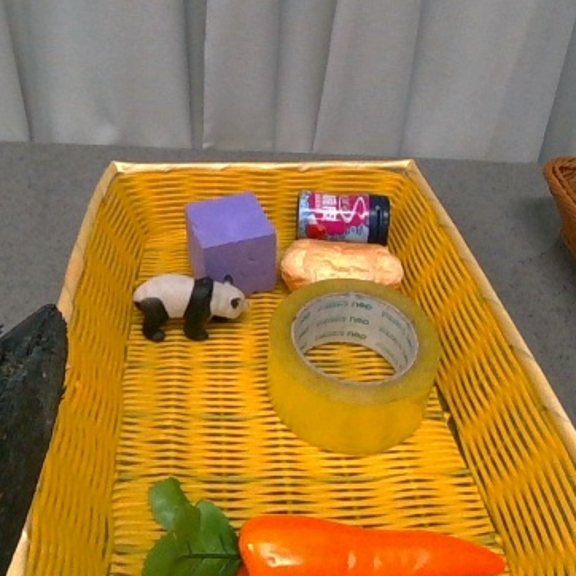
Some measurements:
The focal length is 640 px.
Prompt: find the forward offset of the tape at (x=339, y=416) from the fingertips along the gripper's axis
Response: 7.2 in

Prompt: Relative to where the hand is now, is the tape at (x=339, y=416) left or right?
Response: right

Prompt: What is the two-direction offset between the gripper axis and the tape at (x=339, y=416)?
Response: right by 1.3 in, then down by 8.8 in

